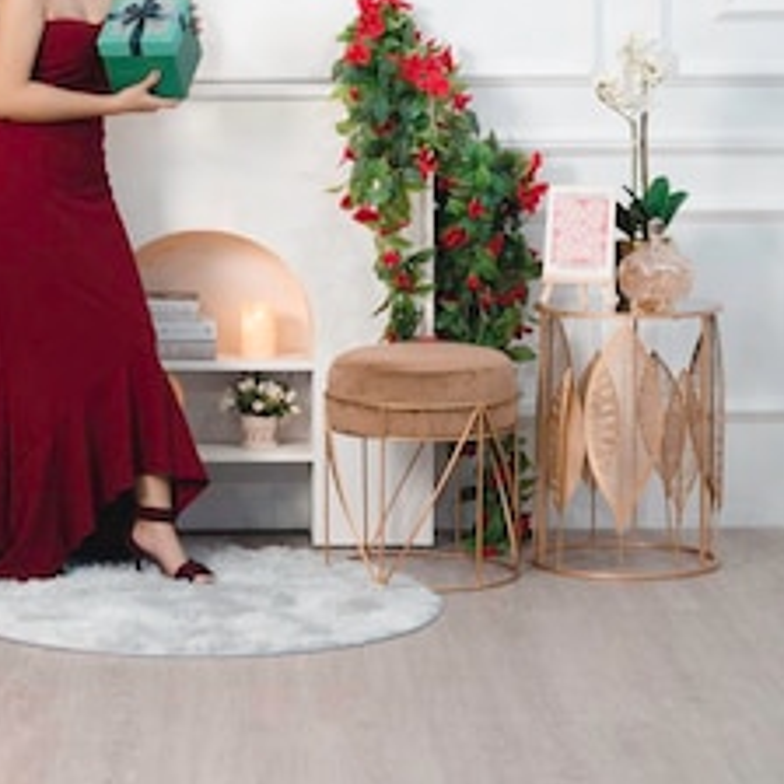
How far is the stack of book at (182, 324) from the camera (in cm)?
622.3
